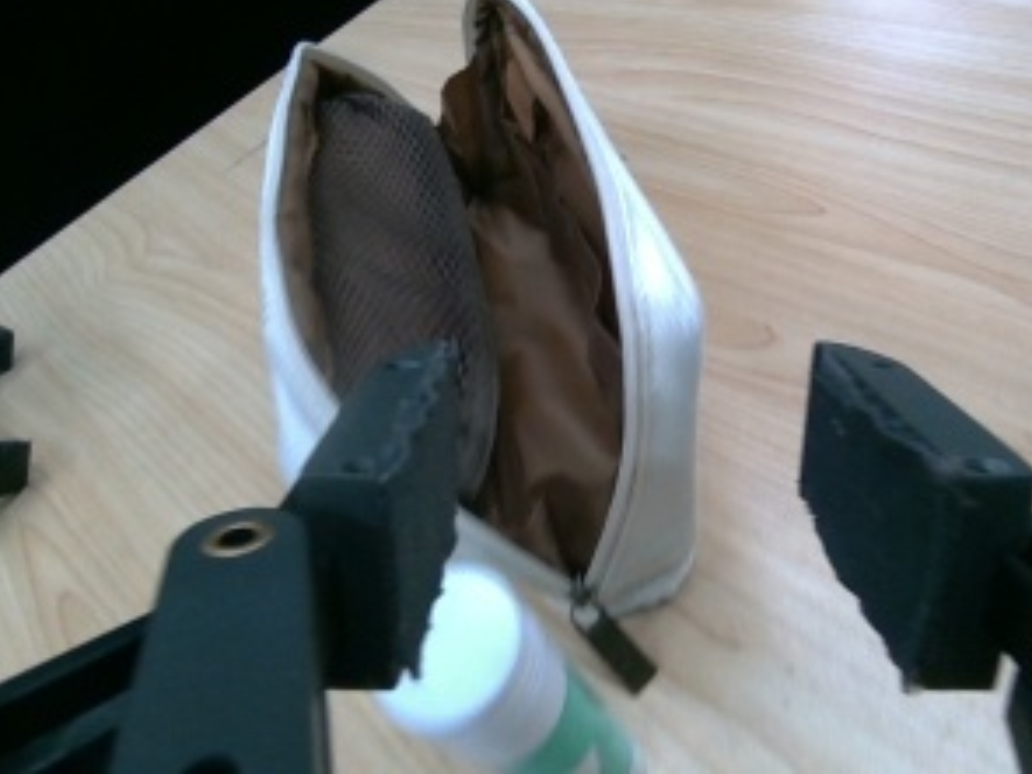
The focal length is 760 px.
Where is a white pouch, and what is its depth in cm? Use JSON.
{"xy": [536, 274], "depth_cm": 29.3}
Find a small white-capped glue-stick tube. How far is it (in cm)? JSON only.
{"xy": [502, 702], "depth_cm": 11.5}
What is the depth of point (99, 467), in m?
0.316
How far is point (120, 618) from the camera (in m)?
0.263
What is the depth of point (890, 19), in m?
0.362
